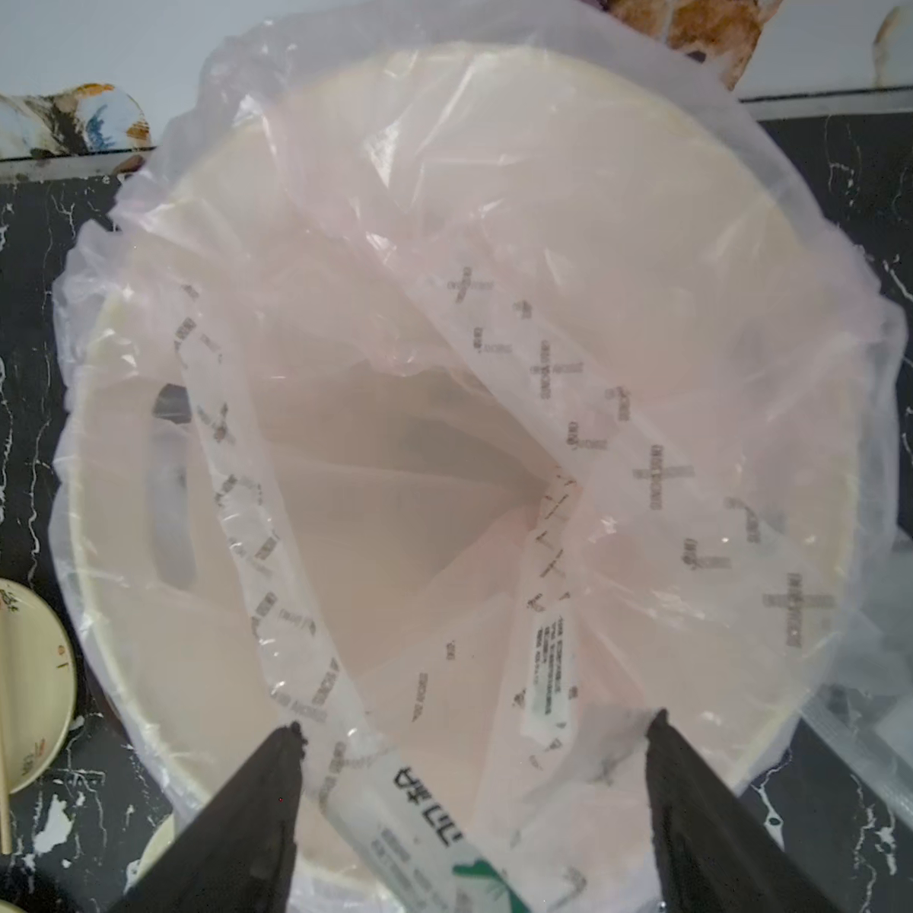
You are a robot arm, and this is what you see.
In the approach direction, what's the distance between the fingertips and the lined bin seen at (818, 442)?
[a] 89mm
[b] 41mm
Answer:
[b] 41mm
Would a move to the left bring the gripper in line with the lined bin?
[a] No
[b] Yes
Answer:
[a] No
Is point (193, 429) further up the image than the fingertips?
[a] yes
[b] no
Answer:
[a] yes
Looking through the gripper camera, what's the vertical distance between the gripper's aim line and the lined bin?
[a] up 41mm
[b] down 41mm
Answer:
[a] up 41mm
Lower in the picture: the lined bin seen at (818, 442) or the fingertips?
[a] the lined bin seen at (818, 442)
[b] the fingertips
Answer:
[b] the fingertips
